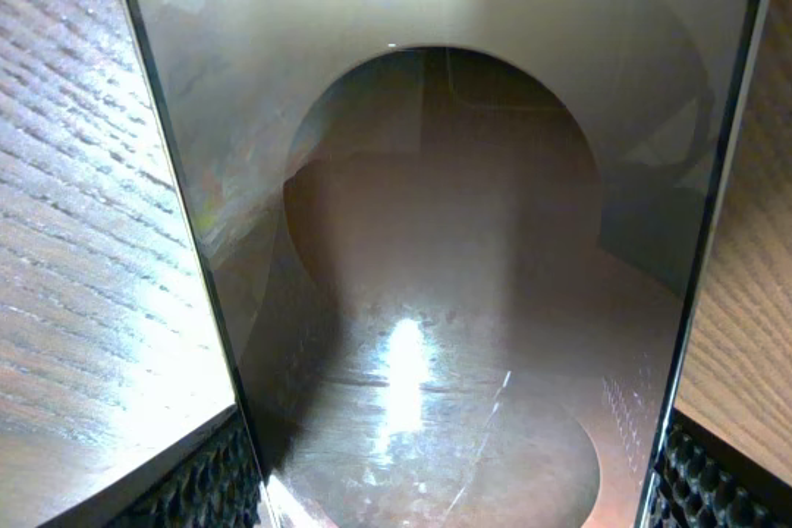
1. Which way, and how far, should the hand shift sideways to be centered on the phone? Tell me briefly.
That's 0.001 m to the left.
